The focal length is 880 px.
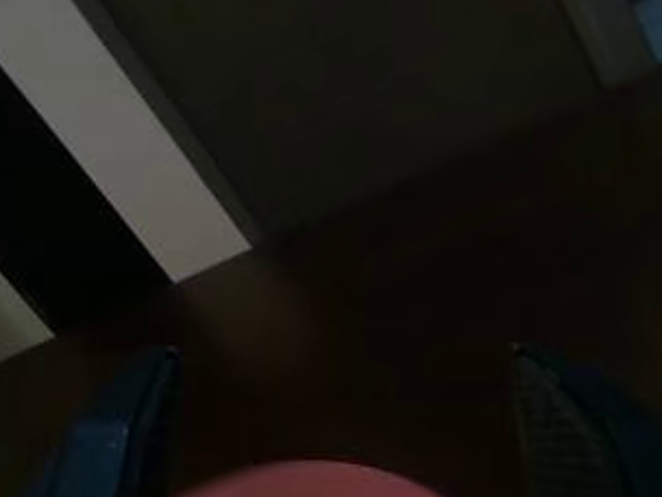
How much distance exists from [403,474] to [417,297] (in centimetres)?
12.0

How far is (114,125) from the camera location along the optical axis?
1124 mm

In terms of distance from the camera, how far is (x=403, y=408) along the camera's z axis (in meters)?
0.40

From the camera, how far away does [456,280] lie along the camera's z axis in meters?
0.46

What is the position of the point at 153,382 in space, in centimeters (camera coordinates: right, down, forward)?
(-1.9, 1.4, 9.5)

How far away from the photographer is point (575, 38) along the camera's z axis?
99.3cm

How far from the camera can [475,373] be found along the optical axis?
39.0 centimetres

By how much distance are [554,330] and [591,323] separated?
1.6cm

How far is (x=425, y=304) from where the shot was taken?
1.491 feet

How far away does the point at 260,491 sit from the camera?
1.029ft

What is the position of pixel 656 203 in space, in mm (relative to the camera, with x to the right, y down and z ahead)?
(147, -20, 418)

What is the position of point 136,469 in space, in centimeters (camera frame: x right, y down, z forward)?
(-1.8, 2.0, 7.9)

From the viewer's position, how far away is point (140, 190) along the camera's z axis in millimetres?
1166

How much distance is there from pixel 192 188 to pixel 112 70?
7.08 inches

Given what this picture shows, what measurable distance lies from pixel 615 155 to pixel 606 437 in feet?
1.33

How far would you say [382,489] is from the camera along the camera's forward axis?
27.9 cm
